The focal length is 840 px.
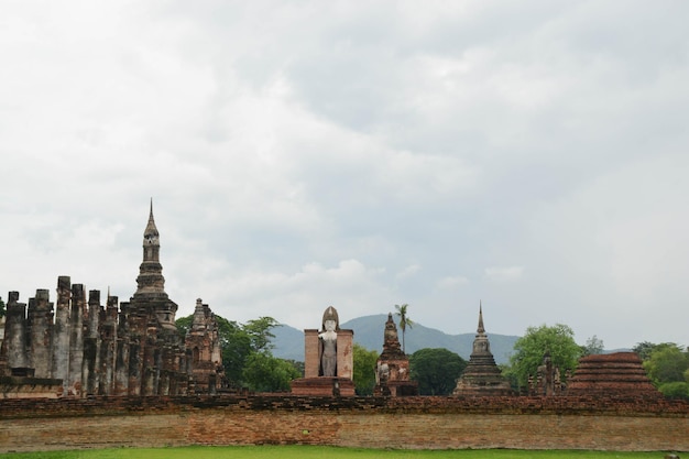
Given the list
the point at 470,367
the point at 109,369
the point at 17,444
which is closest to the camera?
the point at 17,444

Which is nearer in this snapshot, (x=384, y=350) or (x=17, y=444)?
(x=17, y=444)

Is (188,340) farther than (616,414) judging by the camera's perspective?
Yes

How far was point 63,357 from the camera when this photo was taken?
27766 millimetres

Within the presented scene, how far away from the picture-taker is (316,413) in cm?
1936

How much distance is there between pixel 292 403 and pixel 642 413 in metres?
8.35

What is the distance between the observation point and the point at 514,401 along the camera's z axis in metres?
19.8

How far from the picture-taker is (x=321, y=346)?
2689 centimetres

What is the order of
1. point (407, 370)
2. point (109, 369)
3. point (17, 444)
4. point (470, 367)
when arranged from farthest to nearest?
point (470, 367) > point (407, 370) > point (109, 369) > point (17, 444)

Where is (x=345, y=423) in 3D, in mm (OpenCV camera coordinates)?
(13, 4475, 19328)

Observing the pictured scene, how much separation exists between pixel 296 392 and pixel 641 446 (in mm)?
10122

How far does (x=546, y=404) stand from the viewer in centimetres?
1977

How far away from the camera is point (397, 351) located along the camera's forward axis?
5012 centimetres

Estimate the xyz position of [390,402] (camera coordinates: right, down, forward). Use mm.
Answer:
(1064, 4024, 19484)

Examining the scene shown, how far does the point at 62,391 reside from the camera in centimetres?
2494

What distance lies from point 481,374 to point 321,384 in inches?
1373

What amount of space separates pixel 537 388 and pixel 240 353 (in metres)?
32.2

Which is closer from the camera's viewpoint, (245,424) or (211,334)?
(245,424)

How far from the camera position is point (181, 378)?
4209 centimetres

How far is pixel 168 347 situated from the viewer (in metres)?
42.6

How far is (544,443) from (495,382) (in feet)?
130

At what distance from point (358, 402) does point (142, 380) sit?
18.5 m

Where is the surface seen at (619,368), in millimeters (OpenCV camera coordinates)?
(10801, 5454, 32906)
